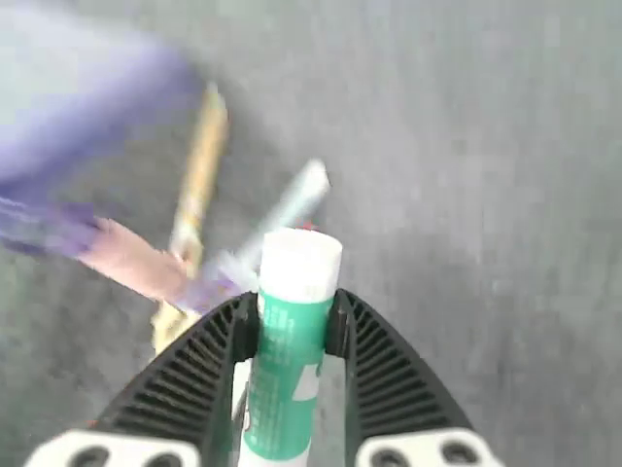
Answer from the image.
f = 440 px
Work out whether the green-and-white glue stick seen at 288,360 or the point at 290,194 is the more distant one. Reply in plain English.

Depth comparison of the green-and-white glue stick seen at 288,360 and the point at 290,194: the farther is the point at 290,194.

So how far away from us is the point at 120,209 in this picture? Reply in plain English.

The point at 120,209 sits 24.6 centimeters from the camera.

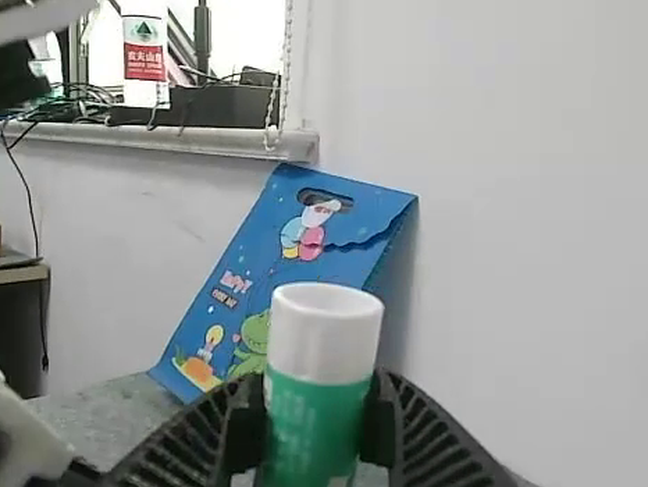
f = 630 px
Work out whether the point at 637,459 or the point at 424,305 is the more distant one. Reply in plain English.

Depth comparison of the point at 637,459 and the point at 424,305: the farther is the point at 424,305.

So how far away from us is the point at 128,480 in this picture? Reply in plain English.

The point at 128,480 sits 8.7 centimeters from the camera.

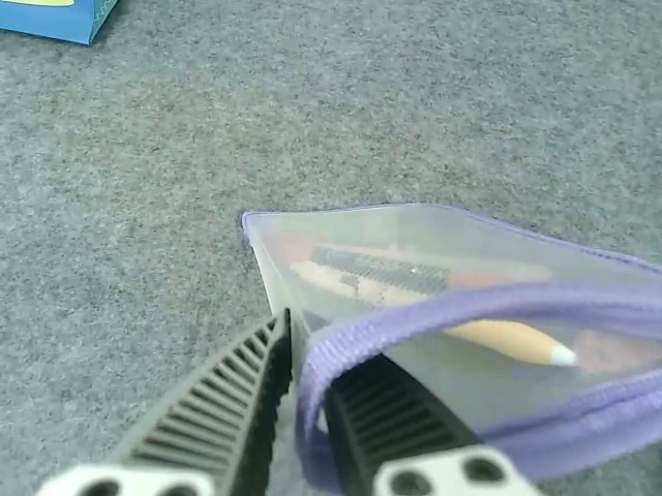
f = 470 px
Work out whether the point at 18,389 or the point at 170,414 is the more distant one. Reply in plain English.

Depth comparison of the point at 18,389 and the point at 170,414: the farther is the point at 18,389.

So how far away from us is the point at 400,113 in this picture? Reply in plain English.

The point at 400,113 sits 33.9 centimeters from the camera.

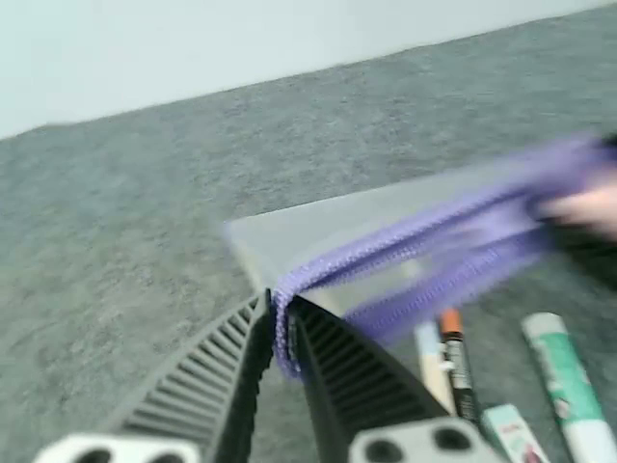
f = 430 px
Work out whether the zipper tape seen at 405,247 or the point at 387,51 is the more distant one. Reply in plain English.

Depth comparison of the zipper tape seen at 405,247 and the point at 387,51: the farther is the point at 387,51.

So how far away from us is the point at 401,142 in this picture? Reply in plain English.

The point at 401,142 sits 39.6 centimeters from the camera.

